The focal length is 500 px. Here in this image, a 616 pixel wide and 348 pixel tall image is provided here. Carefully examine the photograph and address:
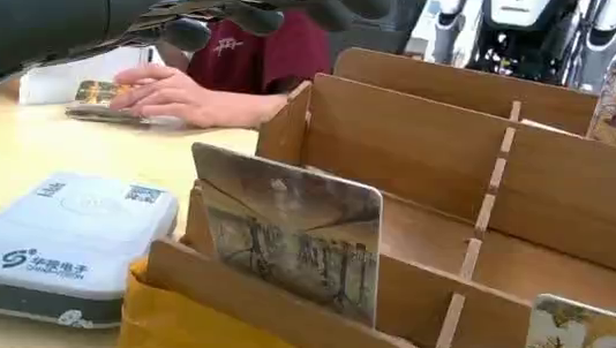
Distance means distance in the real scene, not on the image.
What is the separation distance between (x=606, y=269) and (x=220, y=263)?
0.160 m

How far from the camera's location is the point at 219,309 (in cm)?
15.4

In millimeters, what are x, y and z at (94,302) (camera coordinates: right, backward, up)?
(-87, -197, -52)

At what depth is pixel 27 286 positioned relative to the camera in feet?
0.631

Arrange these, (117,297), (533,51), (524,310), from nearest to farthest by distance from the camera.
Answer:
(524,310) → (117,297) → (533,51)

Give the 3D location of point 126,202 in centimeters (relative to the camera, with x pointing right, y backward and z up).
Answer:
(-10.3, -27.3, -1.6)

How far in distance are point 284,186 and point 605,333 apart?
73 millimetres

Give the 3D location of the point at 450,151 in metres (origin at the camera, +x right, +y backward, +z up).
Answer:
(0.062, -0.224, 0.010)

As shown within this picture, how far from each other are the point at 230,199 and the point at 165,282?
42 mm

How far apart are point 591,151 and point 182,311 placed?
0.166 metres

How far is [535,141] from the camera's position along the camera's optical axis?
20.8cm

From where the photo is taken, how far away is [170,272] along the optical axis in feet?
0.518

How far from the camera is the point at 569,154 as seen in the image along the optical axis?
0.205m

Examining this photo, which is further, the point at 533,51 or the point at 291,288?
the point at 533,51

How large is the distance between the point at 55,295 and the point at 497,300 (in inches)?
6.40

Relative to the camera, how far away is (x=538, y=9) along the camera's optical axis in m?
1.683

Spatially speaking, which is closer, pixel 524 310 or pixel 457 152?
pixel 524 310

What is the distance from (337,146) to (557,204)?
0.321ft

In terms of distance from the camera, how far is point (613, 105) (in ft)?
0.665

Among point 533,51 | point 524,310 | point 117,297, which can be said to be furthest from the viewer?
point 533,51

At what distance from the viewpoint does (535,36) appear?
1.775 meters

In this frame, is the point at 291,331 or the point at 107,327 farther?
the point at 107,327

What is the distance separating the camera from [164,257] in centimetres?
15.7
